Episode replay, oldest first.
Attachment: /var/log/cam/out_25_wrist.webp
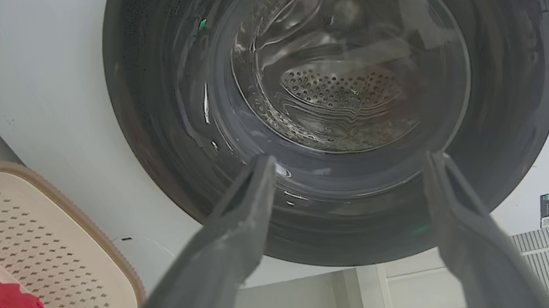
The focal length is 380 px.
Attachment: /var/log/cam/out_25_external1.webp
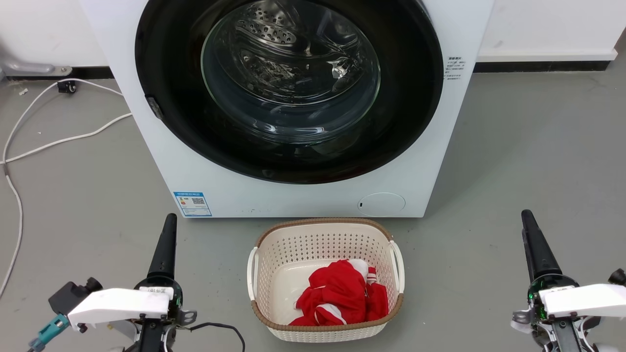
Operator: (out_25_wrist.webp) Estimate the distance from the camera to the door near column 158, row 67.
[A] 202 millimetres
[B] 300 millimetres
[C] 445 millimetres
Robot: C
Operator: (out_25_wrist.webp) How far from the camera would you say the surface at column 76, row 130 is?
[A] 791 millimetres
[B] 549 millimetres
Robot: B
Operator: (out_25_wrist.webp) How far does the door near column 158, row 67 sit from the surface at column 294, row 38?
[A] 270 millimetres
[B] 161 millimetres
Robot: B
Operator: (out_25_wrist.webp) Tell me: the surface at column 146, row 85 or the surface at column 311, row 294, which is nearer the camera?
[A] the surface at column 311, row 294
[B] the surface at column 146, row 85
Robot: B
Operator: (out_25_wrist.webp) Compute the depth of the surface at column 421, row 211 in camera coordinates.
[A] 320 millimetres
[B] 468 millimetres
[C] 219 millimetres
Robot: B
